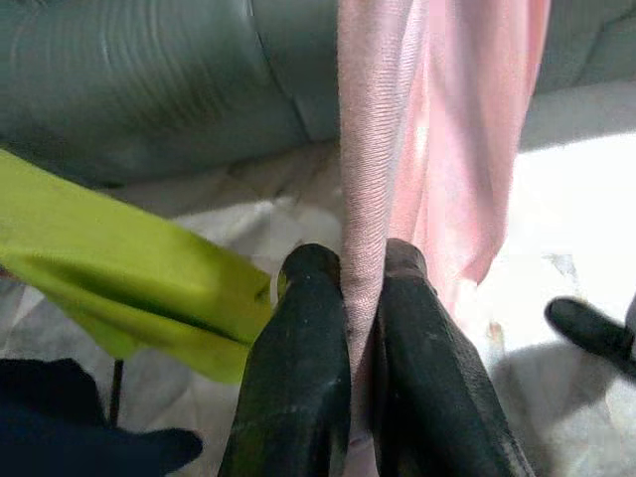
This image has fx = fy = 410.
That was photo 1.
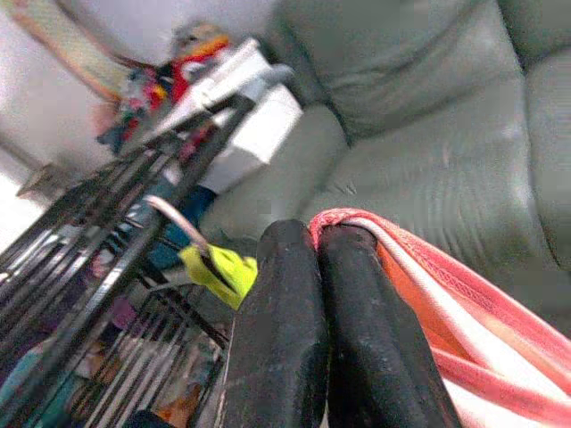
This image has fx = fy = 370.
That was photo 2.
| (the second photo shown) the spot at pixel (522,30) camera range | 84.3 cm |
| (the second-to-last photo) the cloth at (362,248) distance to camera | 6.8 cm |
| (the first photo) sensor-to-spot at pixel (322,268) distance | 7.1 cm |
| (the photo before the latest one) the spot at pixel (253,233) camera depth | 88.8 cm |
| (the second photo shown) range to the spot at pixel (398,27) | 91.6 cm |
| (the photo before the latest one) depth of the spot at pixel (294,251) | 7.7 cm |
